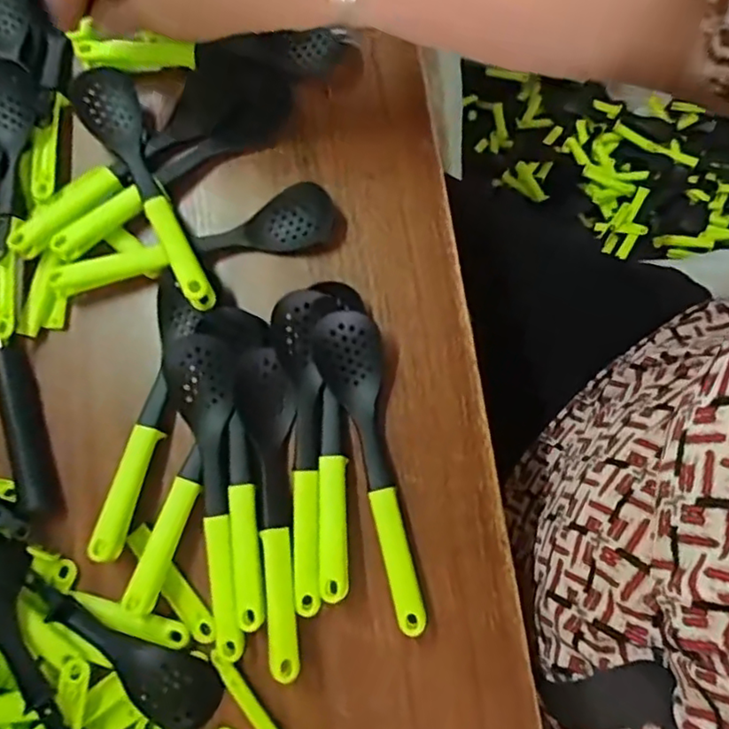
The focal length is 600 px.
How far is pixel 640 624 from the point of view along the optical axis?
0.272 metres

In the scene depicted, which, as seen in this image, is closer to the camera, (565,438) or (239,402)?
(239,402)

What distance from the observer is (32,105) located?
1.273 ft

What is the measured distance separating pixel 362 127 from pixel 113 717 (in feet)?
1.246

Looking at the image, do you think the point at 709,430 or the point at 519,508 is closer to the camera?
the point at 709,430

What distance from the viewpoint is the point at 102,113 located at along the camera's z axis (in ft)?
1.262

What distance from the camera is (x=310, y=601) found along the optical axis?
1.055ft

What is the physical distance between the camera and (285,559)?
325mm

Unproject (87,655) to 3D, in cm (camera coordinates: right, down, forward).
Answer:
(-15.2, 16.0, 32.8)

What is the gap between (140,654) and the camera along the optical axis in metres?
0.324

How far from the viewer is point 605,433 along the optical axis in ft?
1.190

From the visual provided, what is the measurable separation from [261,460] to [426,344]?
11.7cm

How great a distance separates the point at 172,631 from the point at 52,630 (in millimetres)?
67

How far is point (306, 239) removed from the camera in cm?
37.2

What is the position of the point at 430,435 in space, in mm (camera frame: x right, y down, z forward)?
(38, 41, 345)

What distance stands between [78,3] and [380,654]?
37.9 centimetres

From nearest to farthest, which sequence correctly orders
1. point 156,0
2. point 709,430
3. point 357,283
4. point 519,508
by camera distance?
point 709,430 < point 156,0 < point 357,283 < point 519,508

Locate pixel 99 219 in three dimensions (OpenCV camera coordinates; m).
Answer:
(-0.165, -0.091, 0.373)

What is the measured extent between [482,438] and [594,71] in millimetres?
210

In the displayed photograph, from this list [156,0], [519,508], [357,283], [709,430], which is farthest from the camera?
[519,508]

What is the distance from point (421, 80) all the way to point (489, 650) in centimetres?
34.6

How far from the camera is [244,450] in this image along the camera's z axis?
341 millimetres

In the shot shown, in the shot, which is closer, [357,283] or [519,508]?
[357,283]
